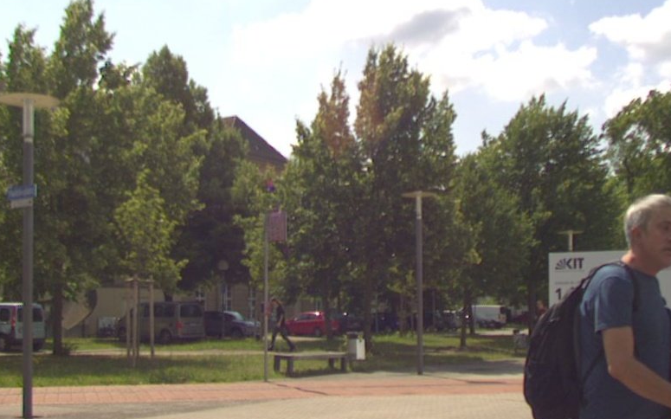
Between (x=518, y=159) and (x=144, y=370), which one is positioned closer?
(x=144, y=370)

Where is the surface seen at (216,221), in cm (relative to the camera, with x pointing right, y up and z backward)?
(-578, -57, -4170)

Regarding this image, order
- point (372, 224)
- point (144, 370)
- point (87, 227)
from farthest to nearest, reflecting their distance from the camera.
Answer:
point (372, 224), point (87, 227), point (144, 370)

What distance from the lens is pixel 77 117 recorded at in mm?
22077

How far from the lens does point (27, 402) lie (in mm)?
12495

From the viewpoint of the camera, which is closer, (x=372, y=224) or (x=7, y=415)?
(x=7, y=415)

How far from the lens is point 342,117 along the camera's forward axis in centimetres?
2572

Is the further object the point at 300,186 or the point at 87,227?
the point at 300,186

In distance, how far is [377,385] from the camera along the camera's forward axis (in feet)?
50.3

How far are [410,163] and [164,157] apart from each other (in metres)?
6.80

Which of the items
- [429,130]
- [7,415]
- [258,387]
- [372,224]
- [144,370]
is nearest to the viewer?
[7,415]

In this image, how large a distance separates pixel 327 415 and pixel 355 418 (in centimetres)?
41

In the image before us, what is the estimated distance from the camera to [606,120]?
67.2m

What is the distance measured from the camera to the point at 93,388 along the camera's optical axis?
1472 centimetres

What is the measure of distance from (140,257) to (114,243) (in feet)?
10.7

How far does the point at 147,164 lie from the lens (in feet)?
75.3

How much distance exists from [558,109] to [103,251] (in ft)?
74.5

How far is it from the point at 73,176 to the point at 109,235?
180 centimetres

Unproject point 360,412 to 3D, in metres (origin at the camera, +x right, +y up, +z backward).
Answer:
(0.32, -2.60, -11.22)

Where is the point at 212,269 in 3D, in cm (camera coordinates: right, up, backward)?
(-641, -304, -4435)

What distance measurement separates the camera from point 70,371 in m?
17.8

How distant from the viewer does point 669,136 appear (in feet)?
218

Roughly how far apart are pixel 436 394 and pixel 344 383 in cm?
238
